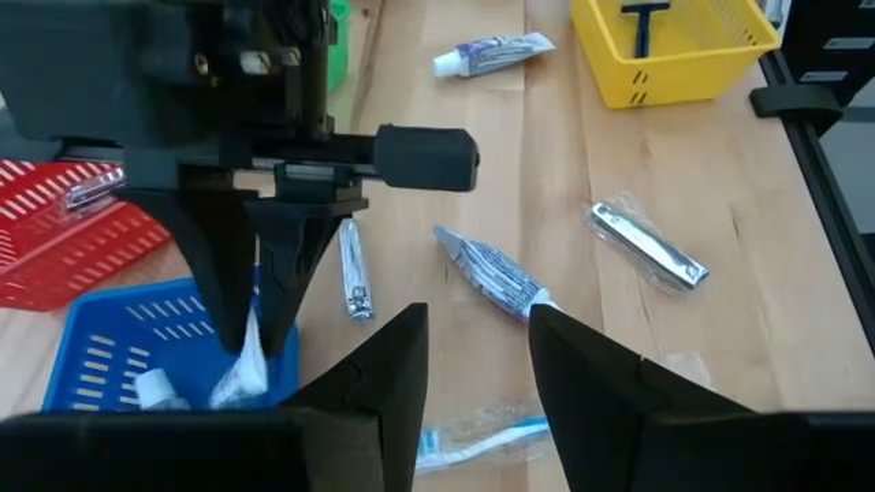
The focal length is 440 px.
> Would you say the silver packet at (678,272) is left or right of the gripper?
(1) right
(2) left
(1) right
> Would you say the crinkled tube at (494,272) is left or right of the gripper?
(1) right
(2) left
(1) right
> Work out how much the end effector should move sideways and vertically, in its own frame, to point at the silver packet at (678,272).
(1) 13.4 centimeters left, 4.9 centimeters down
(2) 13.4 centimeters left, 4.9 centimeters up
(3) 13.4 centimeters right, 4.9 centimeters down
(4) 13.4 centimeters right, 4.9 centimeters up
(3) 13.4 centimeters right, 4.9 centimeters down
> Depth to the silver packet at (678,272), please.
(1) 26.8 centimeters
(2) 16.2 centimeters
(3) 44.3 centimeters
(1) 26.8 centimeters
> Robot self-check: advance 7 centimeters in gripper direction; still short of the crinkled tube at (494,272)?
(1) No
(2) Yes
(2) Yes
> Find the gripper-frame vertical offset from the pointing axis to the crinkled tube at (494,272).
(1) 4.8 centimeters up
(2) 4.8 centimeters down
(2) 4.8 centimeters down
